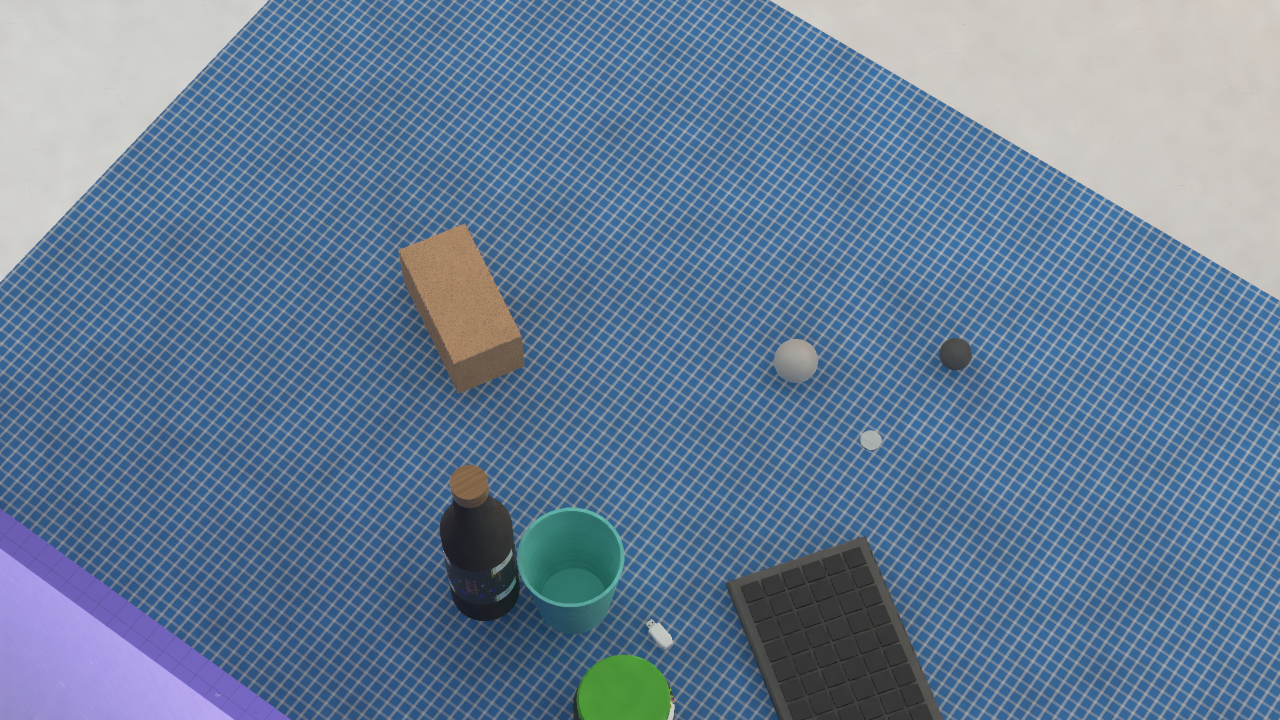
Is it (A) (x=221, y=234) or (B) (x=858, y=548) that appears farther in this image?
(A) (x=221, y=234)

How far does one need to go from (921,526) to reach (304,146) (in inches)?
27.22

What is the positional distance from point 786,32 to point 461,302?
453 mm

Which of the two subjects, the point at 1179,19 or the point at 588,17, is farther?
the point at 1179,19

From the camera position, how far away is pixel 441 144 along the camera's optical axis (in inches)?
93.02

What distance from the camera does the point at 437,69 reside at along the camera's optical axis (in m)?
2.401

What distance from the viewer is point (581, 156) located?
92.78 inches

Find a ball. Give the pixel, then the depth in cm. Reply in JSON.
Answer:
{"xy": [955, 354], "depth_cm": 223.1}

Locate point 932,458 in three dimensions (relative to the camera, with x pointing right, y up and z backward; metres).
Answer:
(0.262, -0.088, -2.215)

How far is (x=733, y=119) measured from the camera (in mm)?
2375

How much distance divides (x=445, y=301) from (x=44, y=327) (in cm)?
37.8

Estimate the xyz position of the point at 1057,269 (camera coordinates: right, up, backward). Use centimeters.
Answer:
(38.8, 8.4, -230.1)

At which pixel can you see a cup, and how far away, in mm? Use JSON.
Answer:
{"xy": [571, 567], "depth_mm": 2162}

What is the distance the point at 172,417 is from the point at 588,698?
495 millimetres

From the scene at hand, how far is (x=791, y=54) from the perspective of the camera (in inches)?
94.82

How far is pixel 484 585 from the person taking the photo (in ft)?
6.795

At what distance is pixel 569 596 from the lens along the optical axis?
7.060 ft

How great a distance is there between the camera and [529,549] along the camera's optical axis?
6.858 ft
